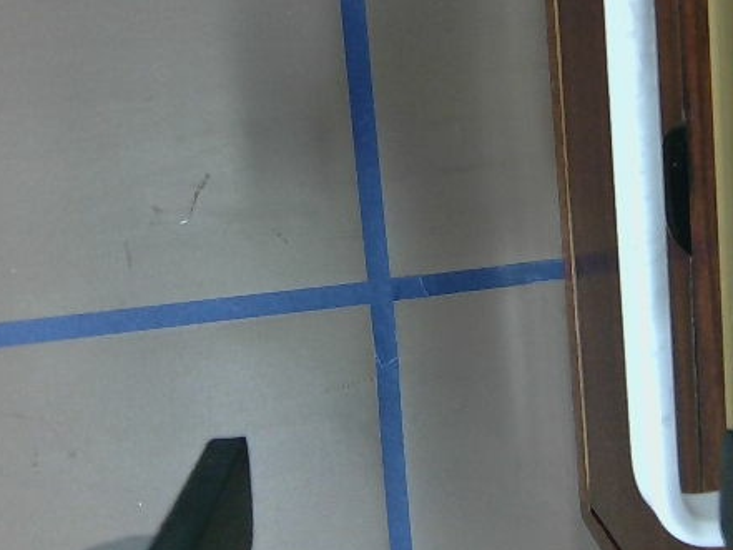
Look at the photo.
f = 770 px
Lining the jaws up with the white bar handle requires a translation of 5.3 centimetres right and 2.9 centimetres down.
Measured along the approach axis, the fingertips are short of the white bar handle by 2.6 centimetres.
